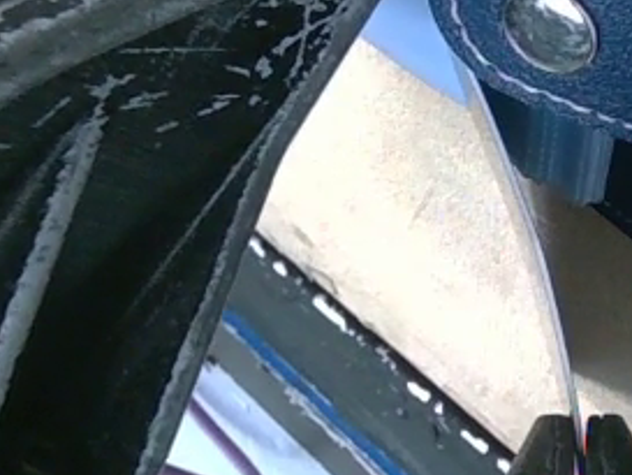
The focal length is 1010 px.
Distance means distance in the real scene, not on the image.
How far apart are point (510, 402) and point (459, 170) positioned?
6.6 cm

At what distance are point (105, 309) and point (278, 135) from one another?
0.03m

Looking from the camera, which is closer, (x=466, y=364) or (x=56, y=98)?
(x=56, y=98)

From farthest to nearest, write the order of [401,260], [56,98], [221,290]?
[401,260] > [221,290] > [56,98]

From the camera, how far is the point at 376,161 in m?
0.21

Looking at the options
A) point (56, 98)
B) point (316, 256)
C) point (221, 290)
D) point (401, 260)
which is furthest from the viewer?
point (316, 256)

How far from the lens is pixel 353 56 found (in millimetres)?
193

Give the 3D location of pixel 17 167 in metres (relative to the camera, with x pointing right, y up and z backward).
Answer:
(-0.026, 0.006, -0.102)

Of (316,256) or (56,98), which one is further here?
(316,256)

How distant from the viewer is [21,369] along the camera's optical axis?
122 millimetres

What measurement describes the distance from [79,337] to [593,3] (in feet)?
0.23

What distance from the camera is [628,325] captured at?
0.540 feet

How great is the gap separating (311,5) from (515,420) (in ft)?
0.47

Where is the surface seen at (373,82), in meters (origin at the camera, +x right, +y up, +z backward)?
(0.011, 0.028, -0.192)

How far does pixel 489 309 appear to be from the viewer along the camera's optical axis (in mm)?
206

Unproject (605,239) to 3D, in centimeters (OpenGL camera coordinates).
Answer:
(4.5, 0.0, -15.5)

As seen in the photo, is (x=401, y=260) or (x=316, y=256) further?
(x=316, y=256)

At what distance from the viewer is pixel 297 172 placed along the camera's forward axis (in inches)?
9.85

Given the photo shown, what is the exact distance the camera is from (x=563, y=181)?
127 millimetres

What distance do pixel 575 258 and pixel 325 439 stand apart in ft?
0.65

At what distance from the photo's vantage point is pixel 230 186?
11.9 centimetres

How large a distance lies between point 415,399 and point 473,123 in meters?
0.11

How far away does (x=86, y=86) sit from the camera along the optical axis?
10.0 centimetres
